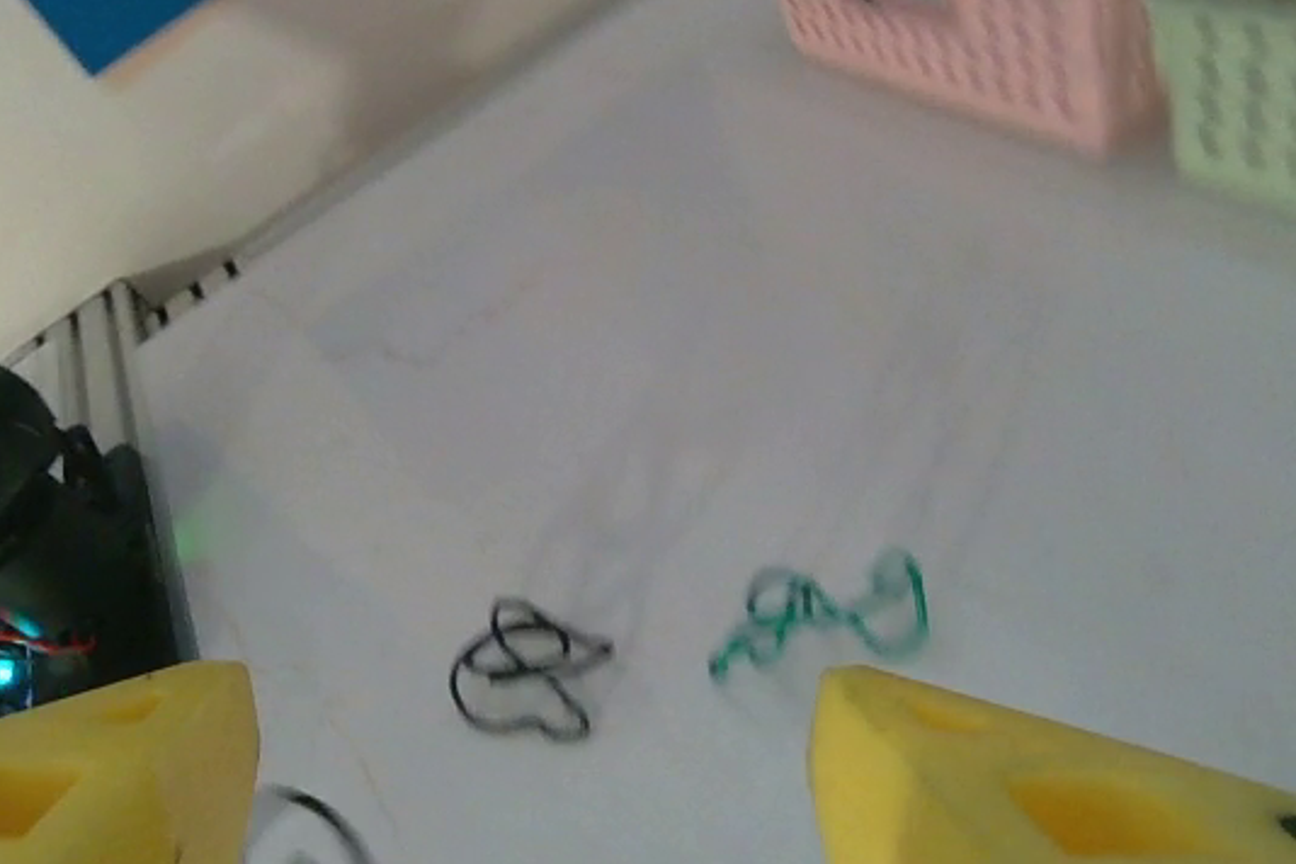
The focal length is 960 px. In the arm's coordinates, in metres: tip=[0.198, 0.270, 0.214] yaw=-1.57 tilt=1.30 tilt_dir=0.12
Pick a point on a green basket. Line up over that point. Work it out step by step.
Green basket: pixel (1221, 3)
Going straight down, the gripper lands: below the image
Offset right in the image ≈ 0.180 m
Offset up in the image ≈ 0.242 m
Image right, in the arm's axes = (cos(yaw), sin(yaw)) = (cos(-1.57), sin(-1.57)) = (0.001, -1.000)
Image up, in the arm's axes = (-sin(yaw), cos(yaw)) = (1.000, 0.001)
Move = offset right · image right + offset up · image up = 0.180 · (0.001, -1.000) + 0.242 · (1.000, 0.001) = (0.242, -0.180) m
Target = tip + move = (0.198, 0.270) + (0.242, -0.180) = (0.440, 0.090) m
Distance to move = √(0.242² + (-0.180)²) = 0.302 m
Already lined up (within 0.02 m)? 0.302 ≥ 0.02, so no
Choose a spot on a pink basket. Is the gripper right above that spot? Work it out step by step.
Pink basket: pixel (921, 3)
Going straight down, the gripper lands: below the image
Offset right in the image ≈ 0.119 m
Offset up in the image ≈ 0.346 m
Image right, in the arm's axes = (cos(yaw), sin(yaw)) = (cos(-1.57), sin(-1.57)) = (0.001, -1.000)
Image up, in the arm's axes = (-sin(yaw), cos(yaw)) = (1.000, 0.001)
Move = offset right · image right + offset up · image up = 0.119 · (0.001, -1.000) + 0.346 · (1.000, 0.001) = (0.346, -0.119) m
Target = tip + move = (0.198, 0.270) + (0.346, -0.119) = (0.544, 0.151) m
Distance to move = √(0.346² + (-0.119)²) = 0.366 m
Lined up (within 0.02 m)? 0.366 ≥ 0.02, so no
